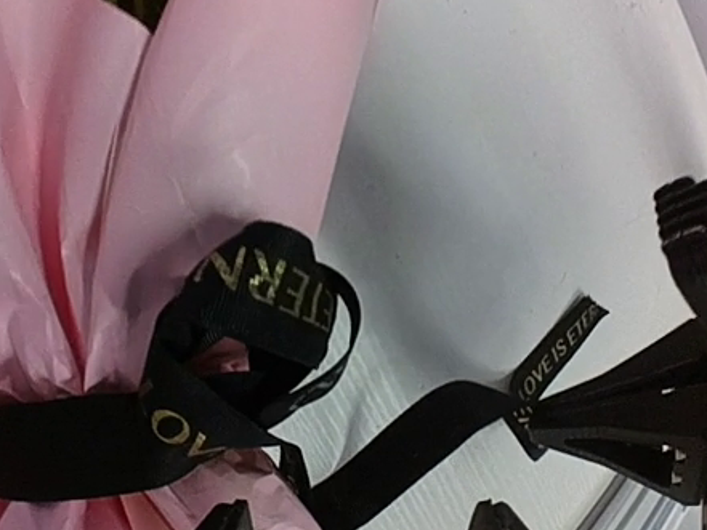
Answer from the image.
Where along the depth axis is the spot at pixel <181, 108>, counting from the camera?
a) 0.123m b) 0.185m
a)
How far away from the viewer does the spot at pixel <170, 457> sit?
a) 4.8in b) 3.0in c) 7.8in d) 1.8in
a)
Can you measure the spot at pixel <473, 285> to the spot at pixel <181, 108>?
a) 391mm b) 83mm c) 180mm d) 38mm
c)
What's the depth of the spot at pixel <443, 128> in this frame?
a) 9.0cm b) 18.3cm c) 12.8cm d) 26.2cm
d)
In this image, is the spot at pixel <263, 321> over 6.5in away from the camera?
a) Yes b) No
b)
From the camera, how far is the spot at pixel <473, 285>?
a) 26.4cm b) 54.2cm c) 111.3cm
a)
